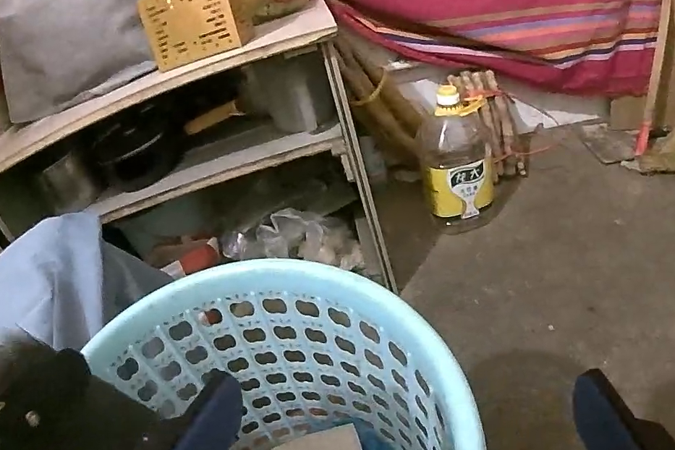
To place the yellow-labelled bottle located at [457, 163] at the light blue basket located at [316, 343], the robot would have to move it horizontally to the left in the image.
Toward the light blue basket located at [316, 343], the yellow-labelled bottle must move in the image in this vertical direction: down.
Relative to the yellow-labelled bottle, the light blue basket located at [316, 343] in camera depth is closer.
